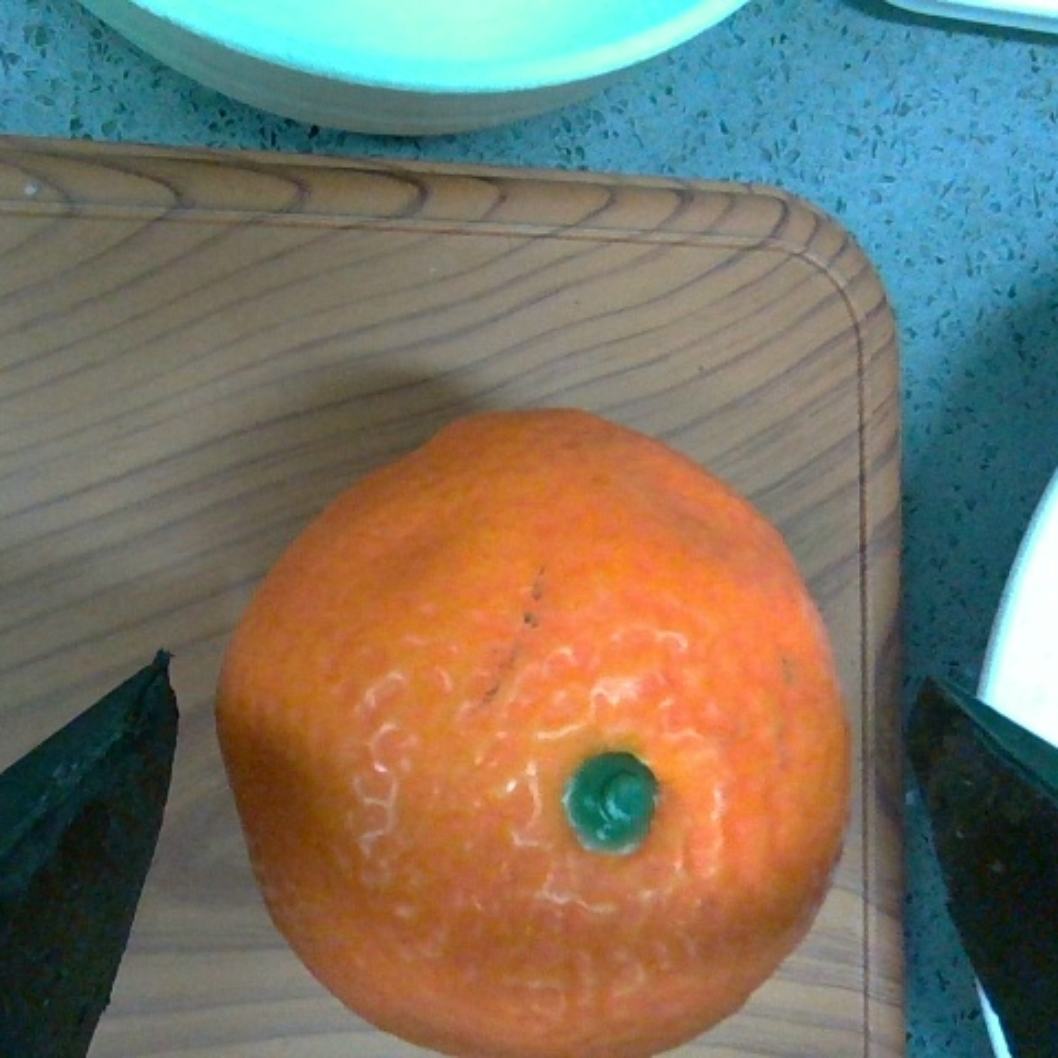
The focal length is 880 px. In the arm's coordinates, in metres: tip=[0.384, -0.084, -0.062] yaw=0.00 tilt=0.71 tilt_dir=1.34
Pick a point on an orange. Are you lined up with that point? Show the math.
Orange: pixel (521, 664)
Going straight down, the gripper lands at: (542, 702)
Error right in the picture ≈ -0.010 m
Error up in the picture ≈ 0.004 m
Picture right, in the arm's axes = (cos(yaw), sin(yaw)) = (cos(0.00), sin(0.00)) = (1.000, 0.000)
Picture up, in the arm's axes = (-sin(yaw), cos(yaw)) = (0.000, 1.000)
Move = error right · picture right + error up · picture up = -0.010 · (1.000, 0.000) + 0.004 · (0.000, 1.000) = (-0.010, 0.004) m
Goal = tip + move = (0.384, -0.084) + (-0.010, 0.004) = (0.374, -0.080) m
Distance to move = √((-0.010)² + 0.004²) = 0.011 m
Lined up (within 0.02 m)? 0.011 < 0.02, so yes
